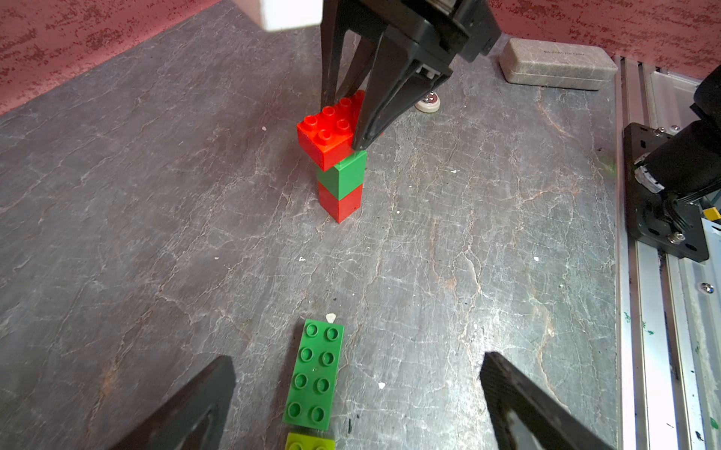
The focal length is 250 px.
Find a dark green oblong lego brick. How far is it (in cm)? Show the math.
Location: (341, 179)
Endpoints: (323, 185), (365, 169)
Size in the image = √((365 − 323)² + (185 − 169)²) = 45 px
Real size ≈ 4.0 cm
Depth = focal length × real size / size in the image = 250 × 4.0 / 45 = 22.2 cm
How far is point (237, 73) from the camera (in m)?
0.38
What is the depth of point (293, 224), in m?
0.26
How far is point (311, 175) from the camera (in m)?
0.30
